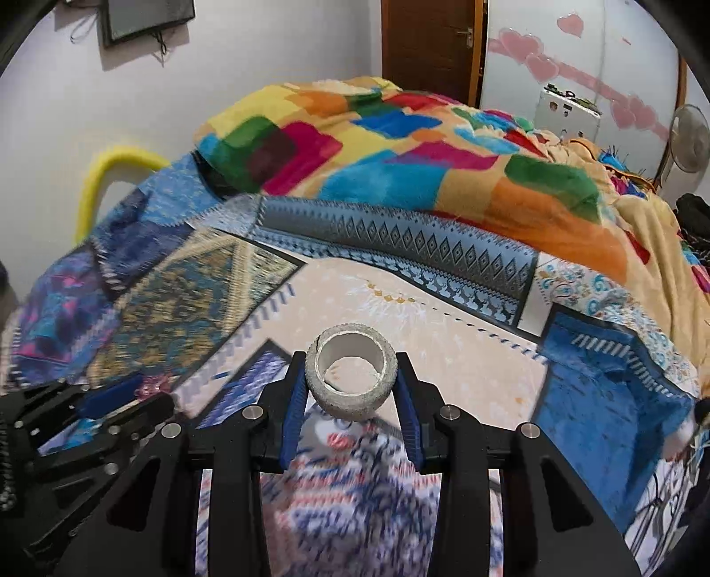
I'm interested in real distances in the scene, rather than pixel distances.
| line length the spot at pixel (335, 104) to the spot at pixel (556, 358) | 56.4 centimeters |
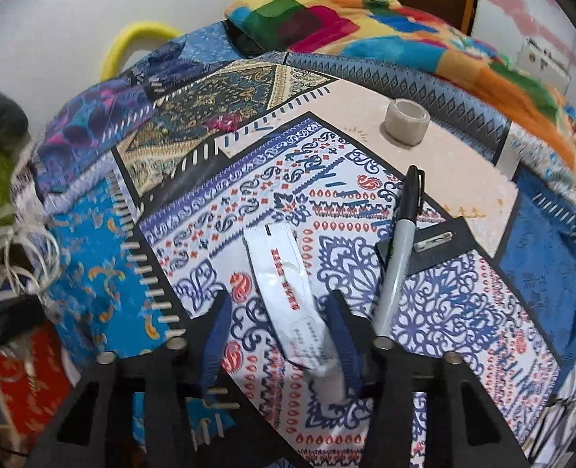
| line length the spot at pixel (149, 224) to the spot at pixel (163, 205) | 1.8 centimeters |
